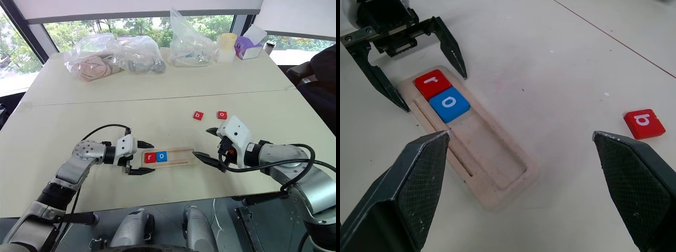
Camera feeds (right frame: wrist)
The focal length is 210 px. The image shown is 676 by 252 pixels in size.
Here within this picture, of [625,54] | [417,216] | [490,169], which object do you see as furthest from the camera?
[625,54]

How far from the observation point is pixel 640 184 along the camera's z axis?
68mm

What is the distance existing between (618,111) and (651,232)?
0.639ft

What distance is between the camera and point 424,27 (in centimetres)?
24.0

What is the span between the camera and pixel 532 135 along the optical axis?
212mm

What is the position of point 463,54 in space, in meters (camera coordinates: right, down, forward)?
(-0.054, -0.093, 0.266)

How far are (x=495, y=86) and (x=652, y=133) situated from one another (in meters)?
0.175

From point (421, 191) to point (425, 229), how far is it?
0.015 m

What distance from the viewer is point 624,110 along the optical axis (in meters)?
0.234

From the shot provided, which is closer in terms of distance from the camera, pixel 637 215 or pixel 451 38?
pixel 637 215

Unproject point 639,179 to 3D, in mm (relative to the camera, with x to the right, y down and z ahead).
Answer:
(44, 18, 68)

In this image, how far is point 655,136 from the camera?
21.4 cm

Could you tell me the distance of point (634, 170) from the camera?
0.070m

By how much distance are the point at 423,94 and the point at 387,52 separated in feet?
0.225

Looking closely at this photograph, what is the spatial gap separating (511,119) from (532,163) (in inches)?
2.08

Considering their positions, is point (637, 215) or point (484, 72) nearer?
point (637, 215)

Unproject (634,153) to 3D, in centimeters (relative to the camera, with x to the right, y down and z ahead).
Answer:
(4.4, 0.9, 7.1)

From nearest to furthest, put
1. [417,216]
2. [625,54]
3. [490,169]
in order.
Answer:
[417,216] < [490,169] < [625,54]

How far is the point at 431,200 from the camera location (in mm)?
77

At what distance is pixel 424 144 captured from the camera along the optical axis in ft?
0.249

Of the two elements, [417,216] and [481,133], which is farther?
[481,133]

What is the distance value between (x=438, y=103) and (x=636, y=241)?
0.654 ft

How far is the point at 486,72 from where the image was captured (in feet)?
0.840
